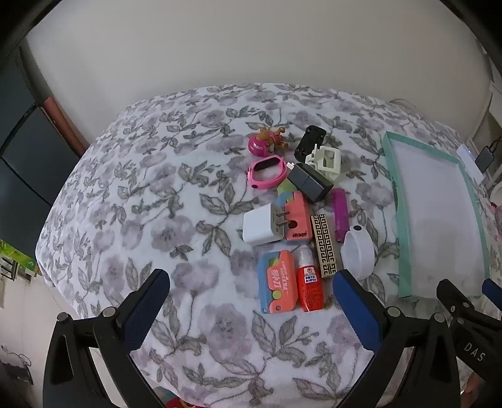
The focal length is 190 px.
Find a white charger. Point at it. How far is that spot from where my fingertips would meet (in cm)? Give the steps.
Where the fingertips would meet: pixel (249, 266), depth ≈ 13.1 cm
White charger: pixel (264, 224), depth ≈ 21.5 cm
Forward = object depth - fingertip depth = 21.5 - 13.1 = 8.4 cm
Right of the fingertips ≈ 1.6 cm
Down from the fingertips ≈ -2.5 cm
Straight-line distance = sqrt(forward^2 + right^2 + down^2) = sqrt(8.4^2 + 1.6^2 + (-2.5)^2) = 8.9 cm
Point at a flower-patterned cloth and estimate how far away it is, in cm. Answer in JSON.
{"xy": [159, 193], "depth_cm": 31.1}
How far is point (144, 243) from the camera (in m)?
0.267
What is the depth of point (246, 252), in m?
0.240
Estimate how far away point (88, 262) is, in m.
0.264
